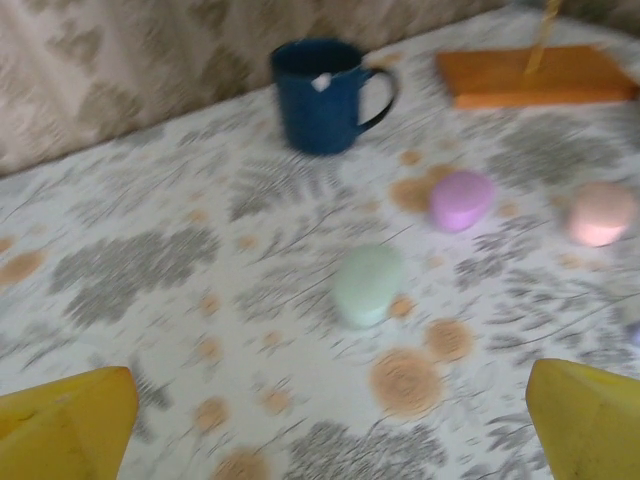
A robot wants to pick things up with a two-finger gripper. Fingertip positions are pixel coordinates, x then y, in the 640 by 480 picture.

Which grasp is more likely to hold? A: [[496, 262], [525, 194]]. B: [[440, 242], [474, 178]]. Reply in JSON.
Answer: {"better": "B", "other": "misses"}

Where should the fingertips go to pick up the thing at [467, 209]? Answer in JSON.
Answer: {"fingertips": [[428, 189], [491, 228]]}

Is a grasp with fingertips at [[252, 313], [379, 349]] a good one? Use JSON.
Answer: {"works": false, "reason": "slips"}

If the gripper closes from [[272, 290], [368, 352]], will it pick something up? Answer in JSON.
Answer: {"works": false, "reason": "slips"}

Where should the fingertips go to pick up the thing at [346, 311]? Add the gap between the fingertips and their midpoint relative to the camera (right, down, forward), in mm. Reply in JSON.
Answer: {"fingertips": [[326, 277], [410, 308]], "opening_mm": 63, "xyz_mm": [30, 36, 273]}

